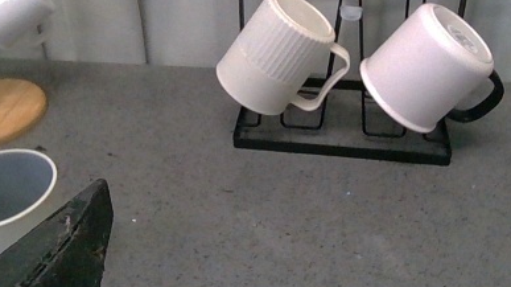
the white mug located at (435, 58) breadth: 109 millimeters.
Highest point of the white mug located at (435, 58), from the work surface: 161 millimeters.
